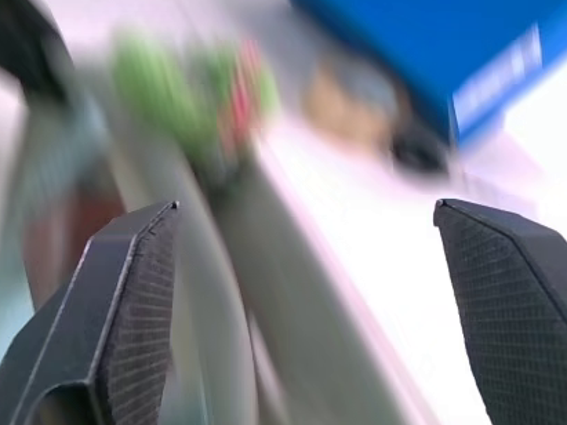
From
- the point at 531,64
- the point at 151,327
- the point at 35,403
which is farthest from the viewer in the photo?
the point at 531,64

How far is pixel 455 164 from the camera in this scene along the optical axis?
585 millimetres

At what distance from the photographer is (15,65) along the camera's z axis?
0.236 m

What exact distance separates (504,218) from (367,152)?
47.4 centimetres

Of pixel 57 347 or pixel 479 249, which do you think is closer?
pixel 57 347

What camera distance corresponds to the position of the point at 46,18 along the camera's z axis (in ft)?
0.800

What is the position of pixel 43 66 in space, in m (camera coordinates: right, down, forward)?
(-0.108, -0.065, 0.235)

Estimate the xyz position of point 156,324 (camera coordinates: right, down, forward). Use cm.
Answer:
(-1.9, 1.7, 8.2)

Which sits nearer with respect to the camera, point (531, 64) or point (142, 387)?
point (142, 387)

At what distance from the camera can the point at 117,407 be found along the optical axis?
6.3 centimetres

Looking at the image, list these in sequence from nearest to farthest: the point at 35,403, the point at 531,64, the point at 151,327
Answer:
the point at 35,403
the point at 151,327
the point at 531,64

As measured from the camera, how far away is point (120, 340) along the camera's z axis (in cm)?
6.4

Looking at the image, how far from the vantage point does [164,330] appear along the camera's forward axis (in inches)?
3.46

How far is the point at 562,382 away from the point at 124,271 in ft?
0.180

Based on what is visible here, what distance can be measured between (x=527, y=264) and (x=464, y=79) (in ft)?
1.504

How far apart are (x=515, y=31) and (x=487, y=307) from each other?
0.479m

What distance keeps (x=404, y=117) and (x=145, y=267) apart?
49.3cm

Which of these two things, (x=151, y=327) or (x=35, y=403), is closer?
(x=35, y=403)

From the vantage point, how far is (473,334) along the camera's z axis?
0.295ft

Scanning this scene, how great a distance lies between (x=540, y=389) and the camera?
0.071m

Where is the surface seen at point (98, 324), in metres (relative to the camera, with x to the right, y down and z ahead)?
(-0.022, 0.013, 0.063)

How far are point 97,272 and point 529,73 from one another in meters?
0.540

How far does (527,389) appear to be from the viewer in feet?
0.241
